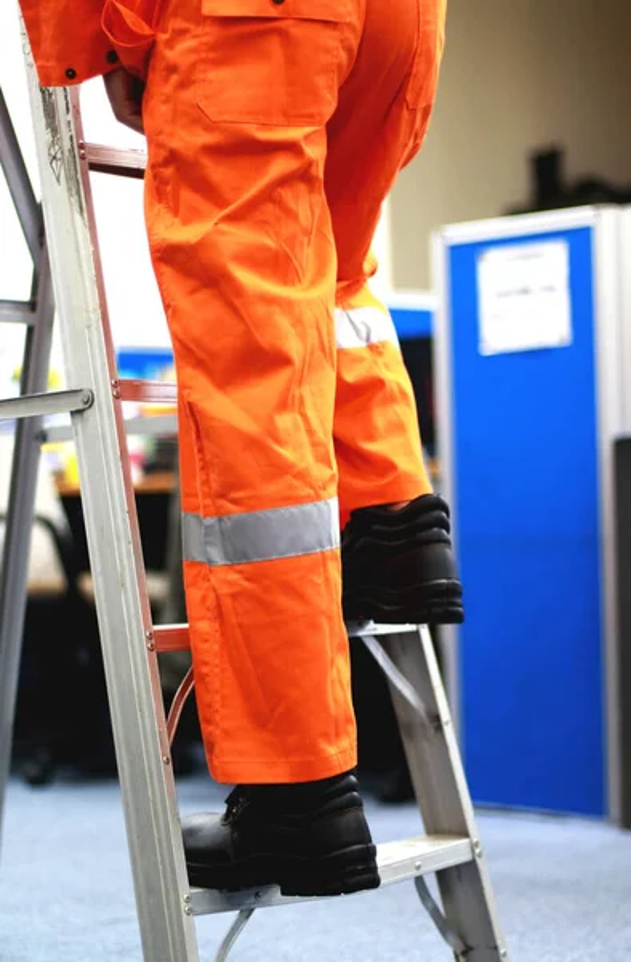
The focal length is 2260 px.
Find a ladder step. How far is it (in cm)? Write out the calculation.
Position in the image: (389, 871)
Edge pixels: (194, 909), (470, 845)
Span in pixels = sqrt((470 - 194)**2 + (909 - 845)**2) = 283 px
Physical span ~ 35.2 cm
Depth = focal length * physical span / span in pixels = 2260 * 35.2 / 283 = 281.1 cm
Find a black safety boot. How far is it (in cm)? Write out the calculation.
Position in the image: (285, 840)
Edge pixels: (184, 845), (369, 834)
Span in pixels = sqrt((369 - 184)**2 + (845 - 834)**2) = 185 px
Physical span ~ 20.6 cm
Depth = focal length * physical span / span in pixels = 2260 * 20.6 / 185 = 251.7 cm
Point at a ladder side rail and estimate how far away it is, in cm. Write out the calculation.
Position in the image: (444, 797)
Edge pixels: (405, 637), (486, 961)
Span in pixels = sqrt((486 - 405)**2 + (961 - 637)**2) = 334 px
Physical span ~ 44.2 cm
Depth = focal length * physical span / span in pixels = 2260 * 44.2 / 334 = 299.1 cm
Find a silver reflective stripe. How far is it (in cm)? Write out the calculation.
Position in the image: (261, 534)
Edge pixels: (184, 544), (338, 525)
Span in pixels = sqrt((338 - 184)**2 + (544 - 525)**2) = 155 px
Physical span ~ 16.9 cm
Depth = focal length * physical span / span in pixels = 2260 * 16.9 / 155 = 246.4 cm
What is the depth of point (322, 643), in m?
2.465
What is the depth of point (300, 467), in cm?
247.7
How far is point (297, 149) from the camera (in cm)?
249.2
